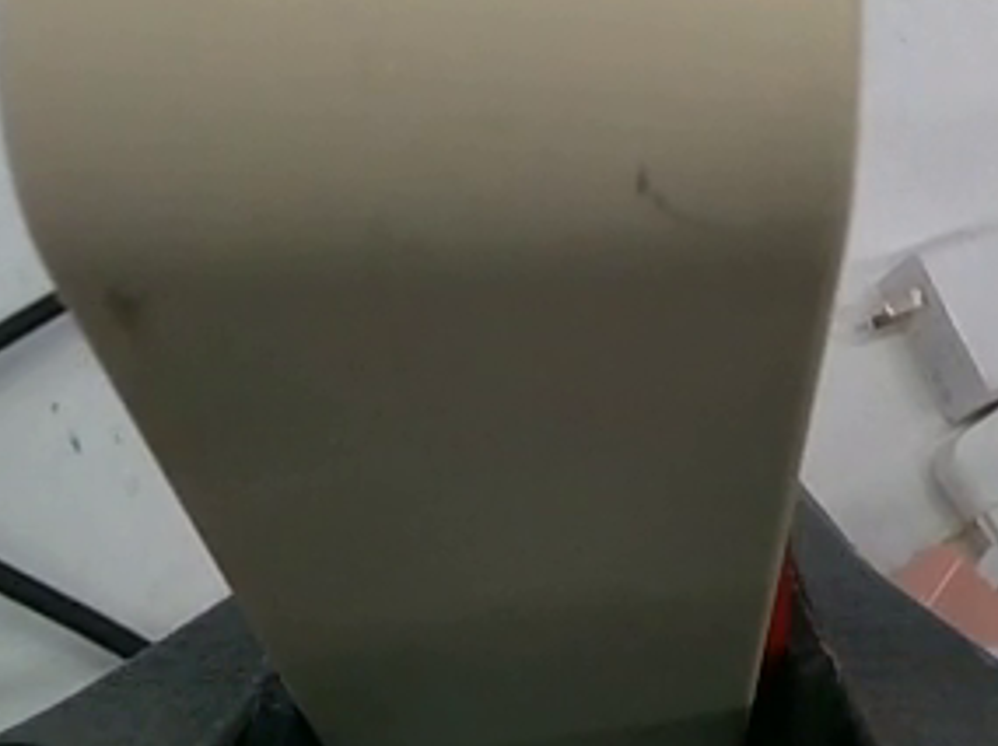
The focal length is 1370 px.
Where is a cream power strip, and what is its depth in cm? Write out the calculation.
Location: (453, 271)
Opposite edges: (42, 258), (837, 283)
Apparent size = √((837 − 42)² + (283 − 258)²) = 795 px
True size ≈ 3.1 cm
Distance from the camera = focal length × true size ÷ apparent size = 1370 × 3.1 ÷ 795 = 5.3 cm
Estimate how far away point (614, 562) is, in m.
0.071
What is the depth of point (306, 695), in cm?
8.2
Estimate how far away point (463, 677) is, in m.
0.081
